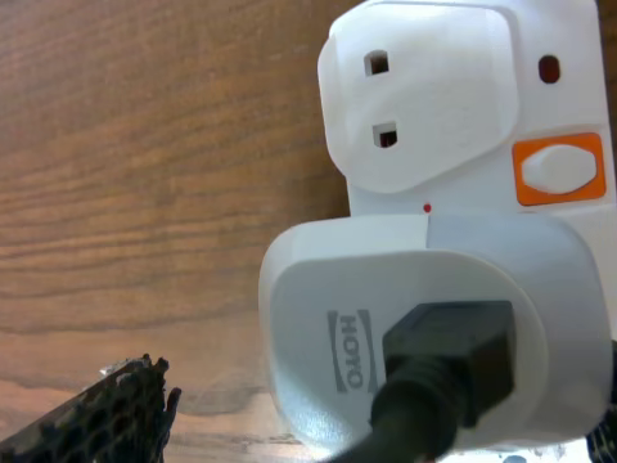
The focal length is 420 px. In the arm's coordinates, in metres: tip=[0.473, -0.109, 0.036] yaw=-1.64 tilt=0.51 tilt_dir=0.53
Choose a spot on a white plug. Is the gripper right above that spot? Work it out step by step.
White plug: pixel (327, 297)
Spot straight below the gripper: (347, 382)
Gap right in the image ~ 0.001 m
Gap up in the image ~ 0.021 m
Image right, in the arm's axes = (cos(yaw), sin(yaw)) = (cos(-1.64), sin(-1.64)) = (-0.069, -0.998)
Image up, in the arm's axes = (-sin(yaw), cos(yaw)) = (0.998, -0.069)
Move = gap right * image right + gap up * image up = 0.001 * (-0.069, -0.998) + 0.021 * (0.998, -0.069) = (0.021, -0.002) m
Target = tip + move = (0.473, -0.109) + (0.021, -0.002) = (0.494, -0.111) m
Length of the move = sqrt(0.021**2 + (-0.002)**2) = 0.021 m
Lined up (within 0.02 m)? 0.021 >= 0.02, so no
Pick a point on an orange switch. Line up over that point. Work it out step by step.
Orange switch: pixel (558, 170)
Spot straight below the gripper: (347, 382)
Gap right in the image ~ 0.046 m
Gap up in the image ~ 0.048 m
Image right, in the arm's axes = (cos(yaw), sin(yaw)) = (cos(-1.64), sin(-1.64)) = (-0.069, -0.998)
Image up, in the arm's axes = (-sin(yaw), cos(yaw)) = (0.998, -0.069)
Move = gap right * image right + gap up * image up = 0.046 * (-0.069, -0.998) + 0.048 * (0.998, -0.069) = (0.045, -0.049) m
Target = tip + move = (0.473, -0.109) + (0.045, -0.049) = (0.518, -0.158) m
Length of the move = sqrt(0.045**2 + (-0.049)**2) = 0.067 m
Lined up before the move (within 0.02 m)? 0.067 >= 0.02, so no
